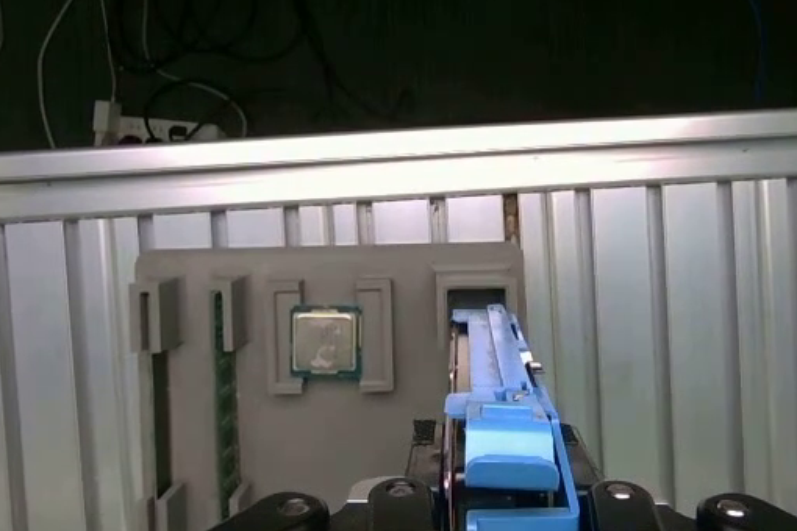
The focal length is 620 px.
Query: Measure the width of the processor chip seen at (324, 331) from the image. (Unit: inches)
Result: I'd say 1.3 inches.
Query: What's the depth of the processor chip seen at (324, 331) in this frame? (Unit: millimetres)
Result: Depth: 316 millimetres.
